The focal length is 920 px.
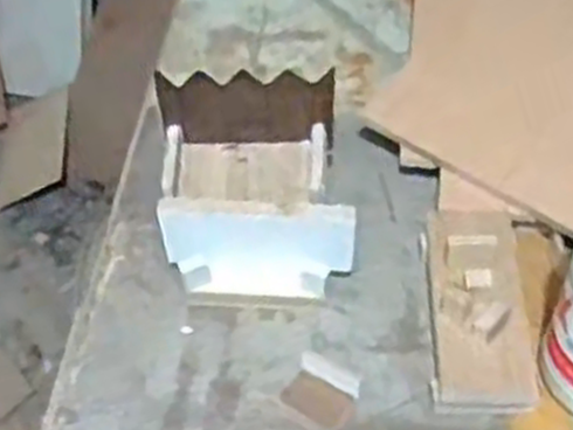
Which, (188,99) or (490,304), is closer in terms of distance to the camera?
(490,304)

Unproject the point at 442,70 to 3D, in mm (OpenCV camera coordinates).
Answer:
(137, -125, 822)

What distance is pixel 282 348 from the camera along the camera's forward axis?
652 mm

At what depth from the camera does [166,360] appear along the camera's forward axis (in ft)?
2.124

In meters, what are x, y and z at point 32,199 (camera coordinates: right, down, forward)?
(-0.532, -0.030, 1.974)

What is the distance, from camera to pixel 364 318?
0.676 m

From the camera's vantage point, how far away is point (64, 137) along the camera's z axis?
209.8cm

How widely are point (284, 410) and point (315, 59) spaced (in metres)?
0.400

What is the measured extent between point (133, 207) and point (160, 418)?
20.6 cm

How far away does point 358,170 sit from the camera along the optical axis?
0.778 meters

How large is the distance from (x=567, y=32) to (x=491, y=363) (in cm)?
35.6

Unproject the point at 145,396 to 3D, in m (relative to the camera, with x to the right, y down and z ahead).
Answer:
(-0.096, 0.124, 0.625)

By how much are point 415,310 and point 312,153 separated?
143mm

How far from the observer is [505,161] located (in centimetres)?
73.8

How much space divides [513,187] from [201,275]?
25.2 centimetres

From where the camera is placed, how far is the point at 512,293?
640 millimetres

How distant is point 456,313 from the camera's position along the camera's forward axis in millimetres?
624

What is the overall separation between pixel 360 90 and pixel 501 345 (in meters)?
0.329

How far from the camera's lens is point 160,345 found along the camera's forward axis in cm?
65.7
